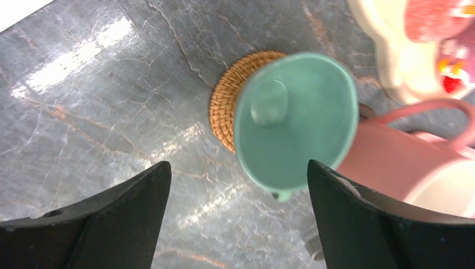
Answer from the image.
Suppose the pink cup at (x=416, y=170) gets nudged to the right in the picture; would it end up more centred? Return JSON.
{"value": "no"}
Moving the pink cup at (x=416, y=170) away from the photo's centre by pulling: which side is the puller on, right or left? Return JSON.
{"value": "right"}
